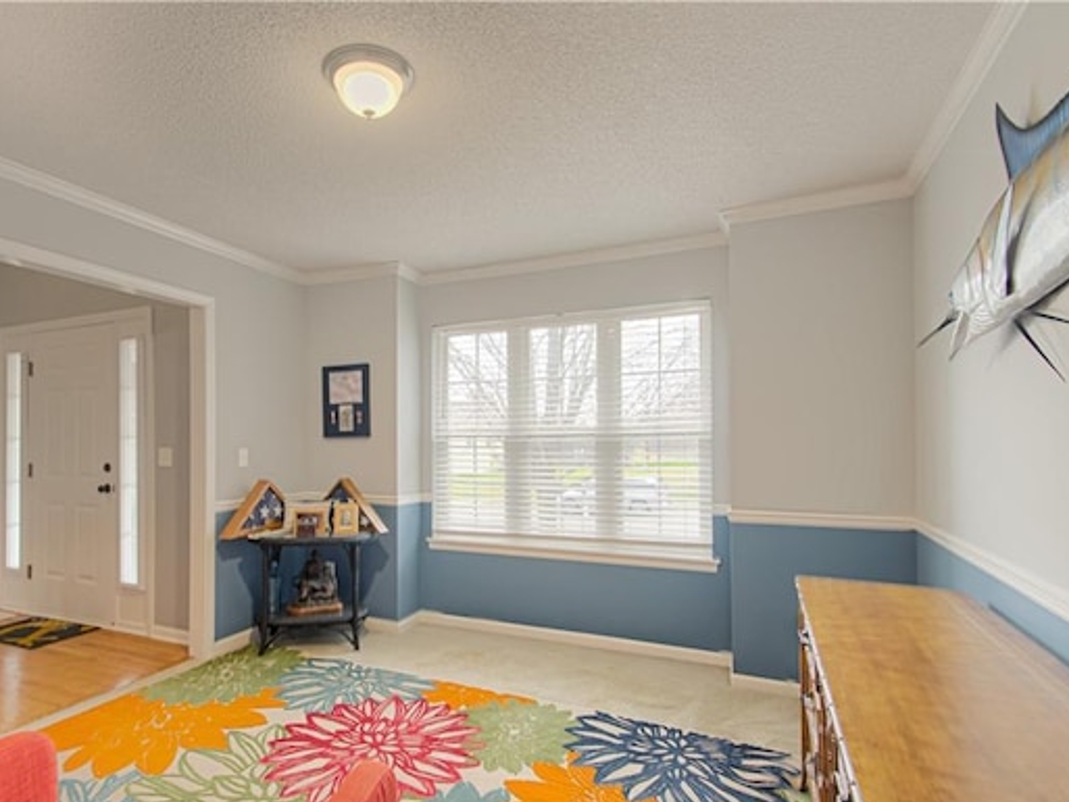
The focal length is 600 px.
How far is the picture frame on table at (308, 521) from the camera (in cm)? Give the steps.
Endpoints: (286, 519), (330, 519)
Actual span ~ 27.1 cm
Apparent span = 330 - 286 = 44 px
Distance from the camera = focal length * actual span / apparent span = 600 * 27.1 / 44 = 369.5 cm
